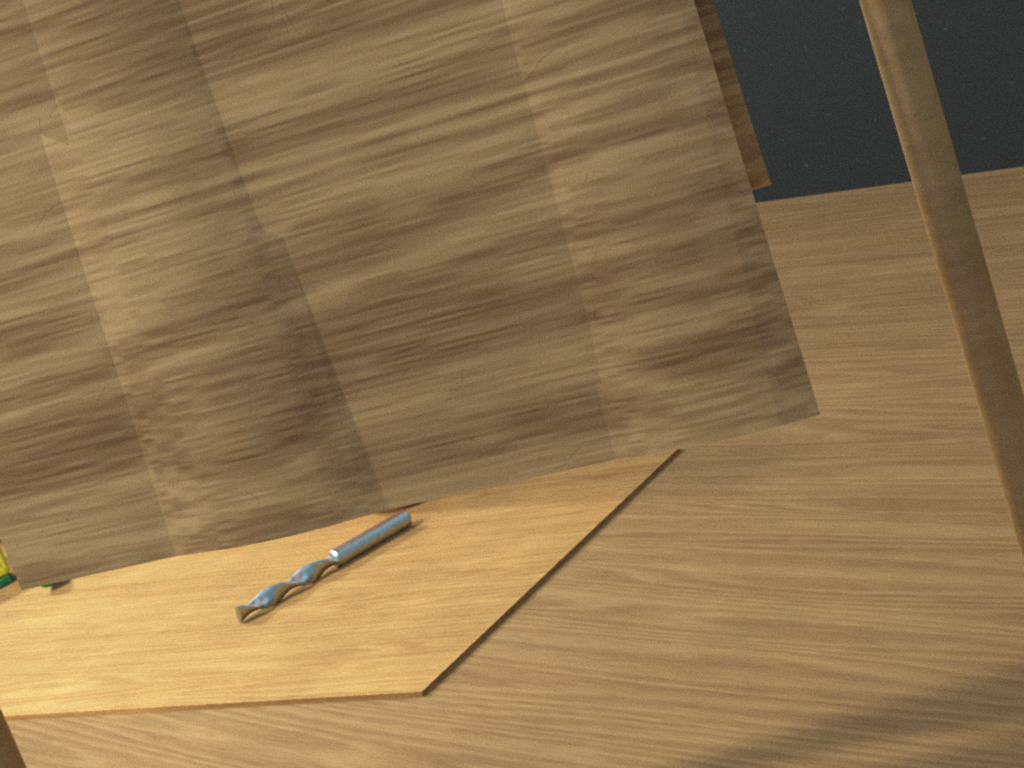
[INFO] pixel [198, 43]-pixel [367, 536] closer to camera: pixel [198, 43]
[INFO] pixel [319, 479]-pixel [441, 645] closer to camera: pixel [319, 479]
[INFO] pixel [999, 430]-pixel [973, 662] closer to camera: pixel [999, 430]
[INFO] pixel [132, 431] distance from lens: 624 millimeters
[INFO] direct distance pixel [132, 431]–pixel [367, 536]: 425 millimeters
